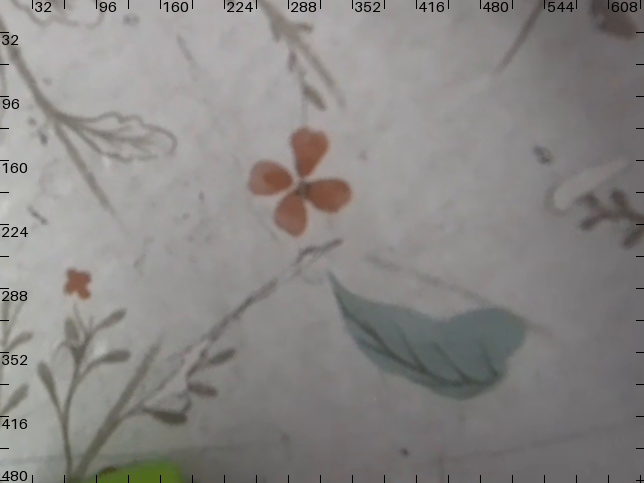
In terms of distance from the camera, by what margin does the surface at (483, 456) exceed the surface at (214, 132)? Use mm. 24 mm
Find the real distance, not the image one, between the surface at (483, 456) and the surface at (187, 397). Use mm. 44 mm
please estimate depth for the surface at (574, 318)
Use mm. 105 mm
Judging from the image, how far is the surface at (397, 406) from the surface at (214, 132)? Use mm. 45 mm
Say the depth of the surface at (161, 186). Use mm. 84 mm
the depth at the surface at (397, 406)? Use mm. 102 mm
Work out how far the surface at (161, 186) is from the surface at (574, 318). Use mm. 60 mm
